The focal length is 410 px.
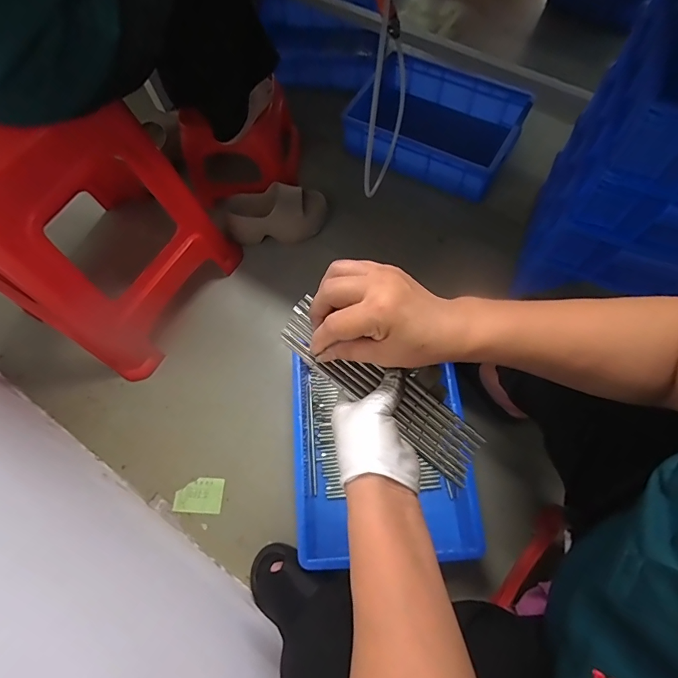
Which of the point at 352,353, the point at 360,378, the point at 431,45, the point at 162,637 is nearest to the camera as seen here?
the point at 352,353

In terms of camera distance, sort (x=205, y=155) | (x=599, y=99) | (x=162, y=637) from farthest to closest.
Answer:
(x=205, y=155) > (x=599, y=99) > (x=162, y=637)

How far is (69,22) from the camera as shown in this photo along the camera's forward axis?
46.5 cm

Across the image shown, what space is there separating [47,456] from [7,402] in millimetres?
205

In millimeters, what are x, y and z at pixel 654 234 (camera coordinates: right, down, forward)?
(450, -149, 592)

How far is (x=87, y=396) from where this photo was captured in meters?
0.886

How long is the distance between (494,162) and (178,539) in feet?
3.387

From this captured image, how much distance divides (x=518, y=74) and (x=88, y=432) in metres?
1.288

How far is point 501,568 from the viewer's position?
29.14 inches

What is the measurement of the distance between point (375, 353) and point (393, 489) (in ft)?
0.343

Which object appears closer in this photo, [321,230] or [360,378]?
[360,378]

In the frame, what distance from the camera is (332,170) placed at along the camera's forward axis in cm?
104.7

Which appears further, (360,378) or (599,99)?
(599,99)

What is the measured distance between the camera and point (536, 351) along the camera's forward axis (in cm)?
33.4

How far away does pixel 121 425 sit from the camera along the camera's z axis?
853mm

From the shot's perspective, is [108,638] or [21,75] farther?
[21,75]

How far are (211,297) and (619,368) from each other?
2.711 ft

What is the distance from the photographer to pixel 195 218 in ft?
2.738

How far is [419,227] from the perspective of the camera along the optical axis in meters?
0.981

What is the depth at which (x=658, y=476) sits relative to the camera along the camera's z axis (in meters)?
0.269

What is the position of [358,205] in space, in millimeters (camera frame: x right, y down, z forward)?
(46, -325, 1007)

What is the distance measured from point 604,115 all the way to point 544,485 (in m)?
0.678

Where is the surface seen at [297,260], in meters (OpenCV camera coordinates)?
(-0.101, -0.189, 1.003)
